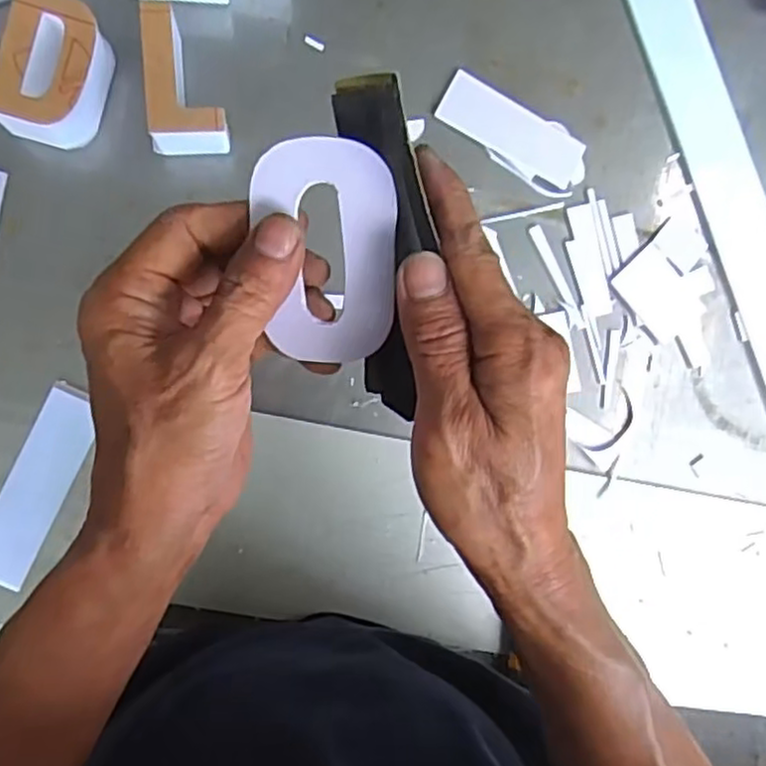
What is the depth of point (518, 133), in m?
0.513
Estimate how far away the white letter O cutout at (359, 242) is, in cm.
27.3
